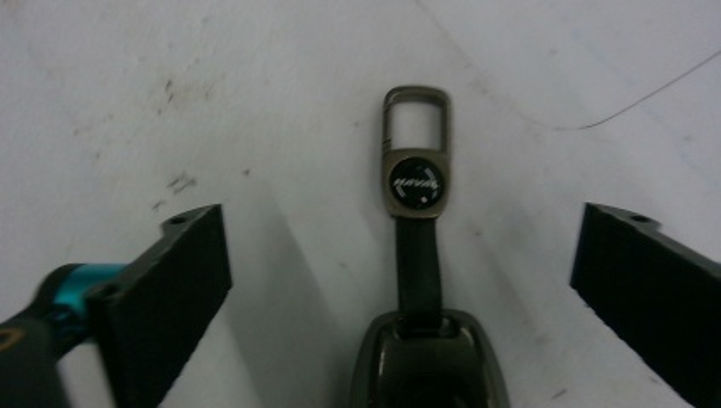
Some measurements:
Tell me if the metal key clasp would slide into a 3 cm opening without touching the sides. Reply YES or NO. YES
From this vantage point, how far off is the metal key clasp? approximately 10.6 cm
